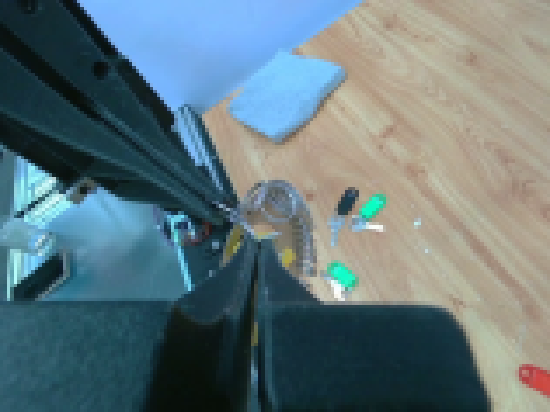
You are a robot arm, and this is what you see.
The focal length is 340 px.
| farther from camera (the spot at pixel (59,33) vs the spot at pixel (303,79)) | the spot at pixel (303,79) |
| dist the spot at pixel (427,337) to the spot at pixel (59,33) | 0.162m |
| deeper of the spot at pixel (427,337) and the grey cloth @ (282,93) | the grey cloth @ (282,93) |
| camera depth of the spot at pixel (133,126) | 0.144m |
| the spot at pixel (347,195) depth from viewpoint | 0.532m |
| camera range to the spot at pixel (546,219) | 0.412m |
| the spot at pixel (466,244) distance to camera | 0.436m |
